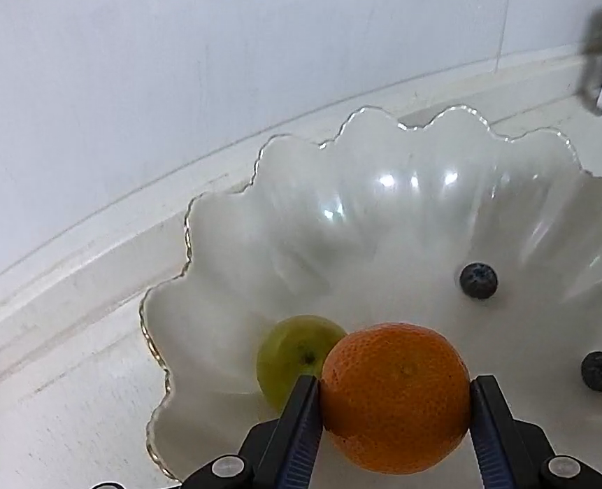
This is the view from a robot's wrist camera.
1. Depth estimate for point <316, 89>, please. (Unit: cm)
27.4
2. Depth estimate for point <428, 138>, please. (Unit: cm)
26.0
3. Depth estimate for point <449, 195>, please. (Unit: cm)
26.1
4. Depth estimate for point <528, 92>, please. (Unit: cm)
35.7
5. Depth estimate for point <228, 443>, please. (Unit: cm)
16.9
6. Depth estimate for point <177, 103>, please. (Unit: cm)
23.4
